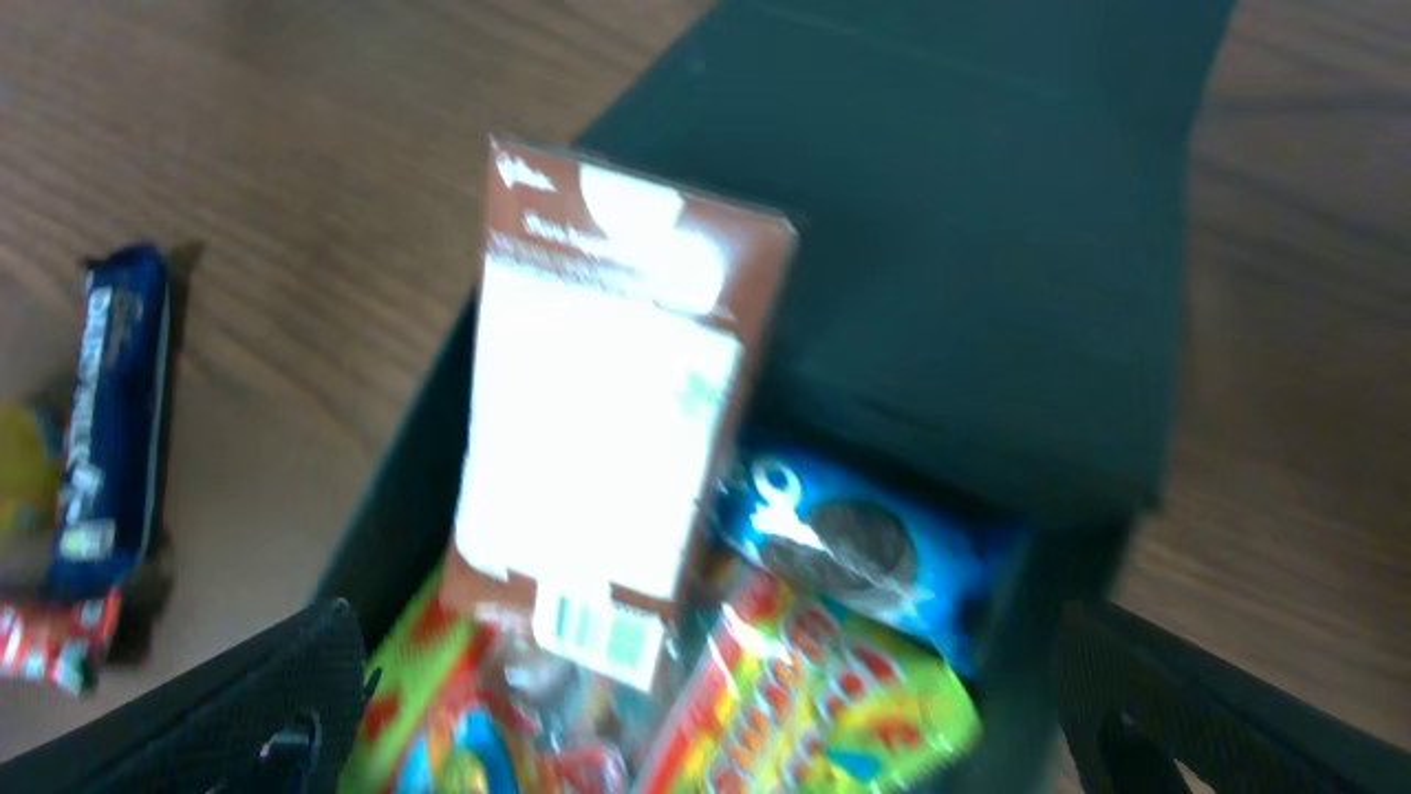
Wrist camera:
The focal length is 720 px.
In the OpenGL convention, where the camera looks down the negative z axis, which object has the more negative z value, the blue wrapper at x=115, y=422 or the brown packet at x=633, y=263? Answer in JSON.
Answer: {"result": "the blue wrapper"}
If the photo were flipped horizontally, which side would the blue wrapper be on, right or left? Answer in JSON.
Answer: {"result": "right"}
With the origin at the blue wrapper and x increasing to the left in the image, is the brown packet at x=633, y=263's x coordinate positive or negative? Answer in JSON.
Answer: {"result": "negative"}
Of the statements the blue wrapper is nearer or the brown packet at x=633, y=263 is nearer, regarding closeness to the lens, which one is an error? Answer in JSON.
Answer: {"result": "the blue wrapper is nearer"}
